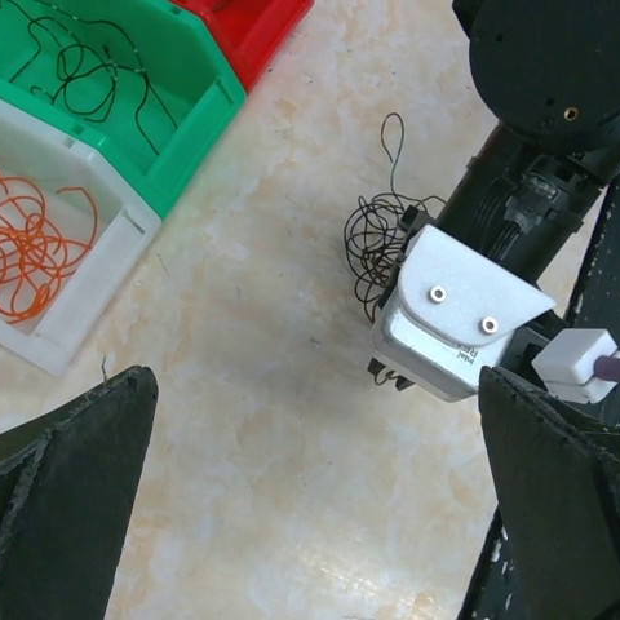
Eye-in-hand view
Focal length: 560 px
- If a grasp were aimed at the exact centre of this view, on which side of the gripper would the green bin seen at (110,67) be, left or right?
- Left
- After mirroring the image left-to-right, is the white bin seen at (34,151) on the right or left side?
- Right
